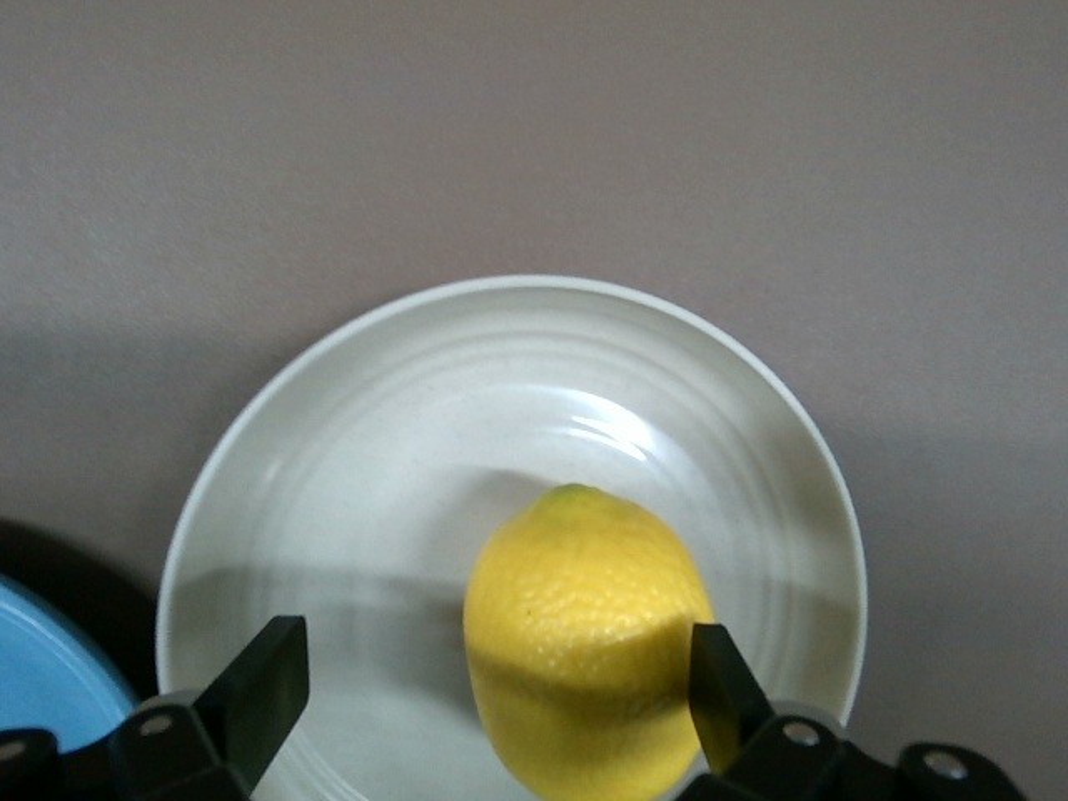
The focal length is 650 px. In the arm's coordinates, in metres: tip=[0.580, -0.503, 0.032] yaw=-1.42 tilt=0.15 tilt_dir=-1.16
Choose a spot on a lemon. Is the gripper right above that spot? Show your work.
Lemon: at (584, 601)
Spot straight below the gripper: (498, 652)
Offset right in the image ≈ 0.017 m
Offset up in the image ≈ 0.020 m
Image right, in the arm's axes = (cos(yaw), sin(yaw)) = (cos(-1.42), sin(-1.42)) = (0.150, -0.989)
Image up, in the arm's axes = (-sin(yaw), cos(yaw)) = (0.989, 0.150)
Move = offset right × image right + offset up × image up = 0.017 × (0.150, -0.989) + 0.020 × (0.989, 0.150) = (0.022, -0.014) m
Goal = tip + move = (0.580, -0.503) + (0.022, -0.014) = (0.602, -0.517) m
Distance to move = √(0.022² + (-0.014)²) = 0.026 m
Lined up (within 0.02 m)? 0.026 ≥ 0.02, so no
